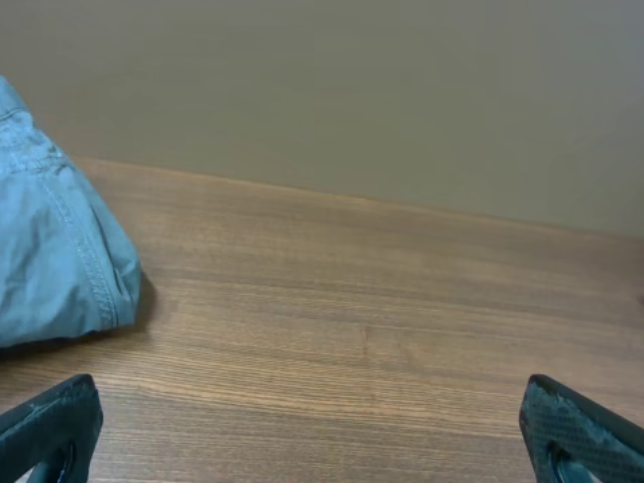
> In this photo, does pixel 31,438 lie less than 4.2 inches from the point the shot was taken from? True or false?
True.
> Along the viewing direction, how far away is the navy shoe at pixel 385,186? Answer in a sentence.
I don't see a navy shoe.
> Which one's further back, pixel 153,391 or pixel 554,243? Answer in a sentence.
Pixel 554,243 is deeper.
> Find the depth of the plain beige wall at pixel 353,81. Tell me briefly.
Close to 21.2 inches.
